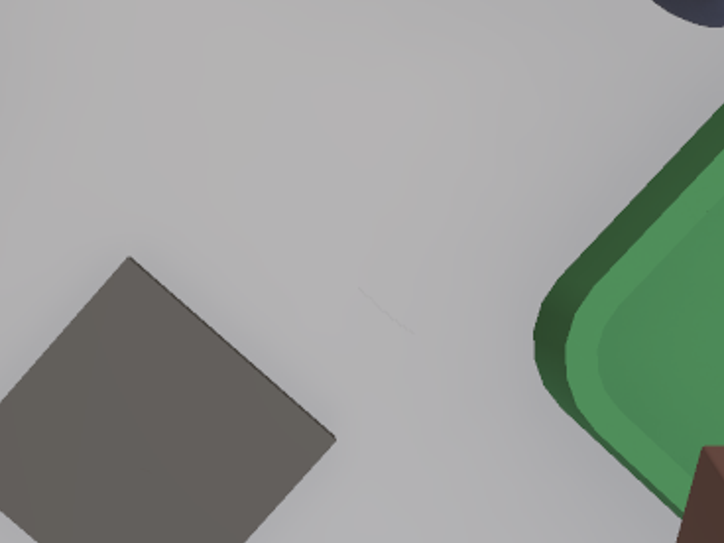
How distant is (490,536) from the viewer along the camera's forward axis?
20.0 cm

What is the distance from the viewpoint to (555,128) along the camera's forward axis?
0.197 m

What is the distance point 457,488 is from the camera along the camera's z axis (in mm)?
199

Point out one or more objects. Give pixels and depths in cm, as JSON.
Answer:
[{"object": "tile", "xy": [142, 449], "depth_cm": 18.9}]

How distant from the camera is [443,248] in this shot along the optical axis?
196mm

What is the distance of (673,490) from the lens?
0.181m
